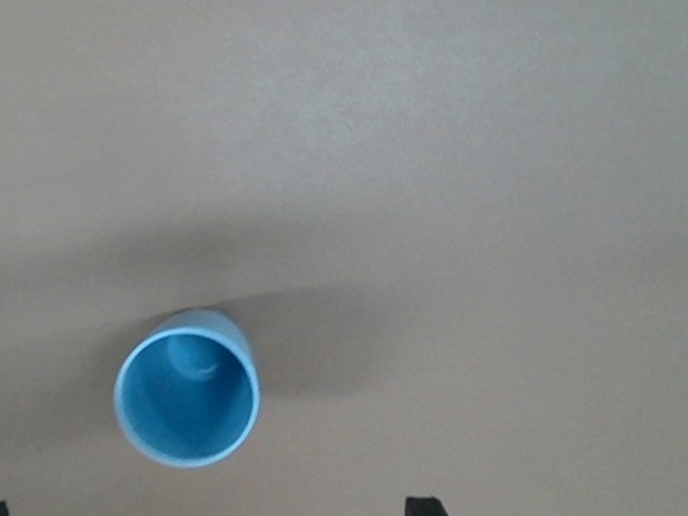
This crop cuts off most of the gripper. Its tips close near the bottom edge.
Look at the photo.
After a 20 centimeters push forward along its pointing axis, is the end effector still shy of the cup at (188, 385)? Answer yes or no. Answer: yes
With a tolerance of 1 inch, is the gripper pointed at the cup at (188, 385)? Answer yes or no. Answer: no
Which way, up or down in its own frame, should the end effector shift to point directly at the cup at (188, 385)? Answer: down
